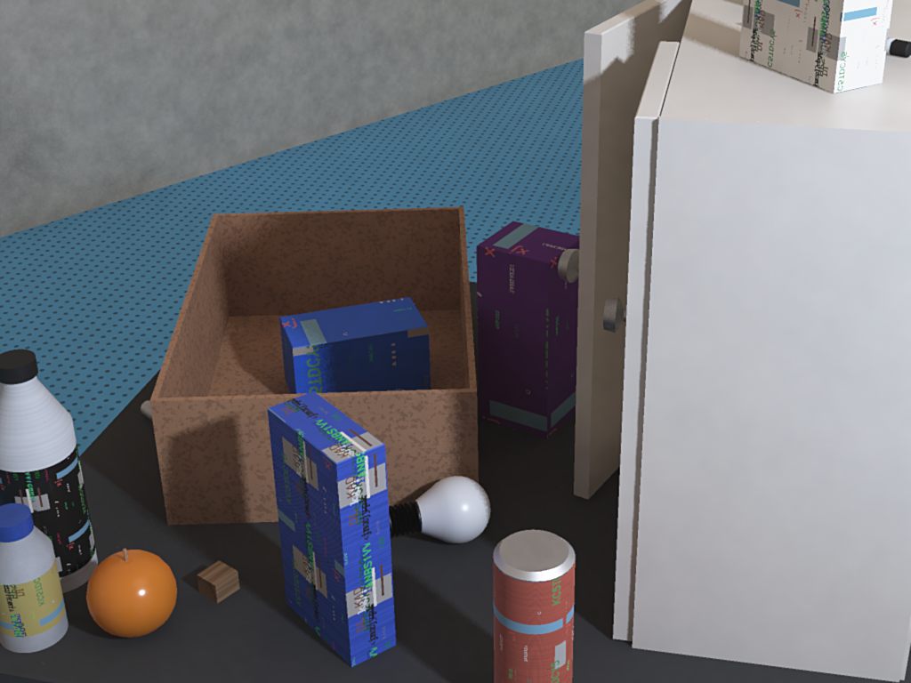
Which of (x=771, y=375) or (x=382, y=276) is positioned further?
(x=382, y=276)

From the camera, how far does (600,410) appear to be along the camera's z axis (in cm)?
114.1

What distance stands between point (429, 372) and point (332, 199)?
271.6 cm

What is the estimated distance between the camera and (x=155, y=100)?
156.53 inches

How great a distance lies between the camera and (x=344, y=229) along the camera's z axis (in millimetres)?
1435

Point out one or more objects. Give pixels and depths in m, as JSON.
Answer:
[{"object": "bottle", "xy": [28, 584], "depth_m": 0.988}, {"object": "block", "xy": [218, 582], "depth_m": 1.056}]

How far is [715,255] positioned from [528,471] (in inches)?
16.21

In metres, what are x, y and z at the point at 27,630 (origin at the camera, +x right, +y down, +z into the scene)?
(-0.312, 0.210, 1.005)

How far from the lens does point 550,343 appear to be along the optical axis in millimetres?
1212

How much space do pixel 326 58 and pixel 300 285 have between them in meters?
3.003

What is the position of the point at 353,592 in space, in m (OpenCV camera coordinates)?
(-0.071, 0.176, 0.964)

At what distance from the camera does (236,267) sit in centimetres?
145.3

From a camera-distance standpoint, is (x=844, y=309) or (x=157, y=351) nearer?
(x=844, y=309)

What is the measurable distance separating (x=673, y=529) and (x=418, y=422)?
0.250 meters

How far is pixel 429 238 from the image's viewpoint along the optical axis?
4.731 ft

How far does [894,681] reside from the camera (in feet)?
3.176

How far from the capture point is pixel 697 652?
0.994 m

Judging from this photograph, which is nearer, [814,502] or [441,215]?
[814,502]
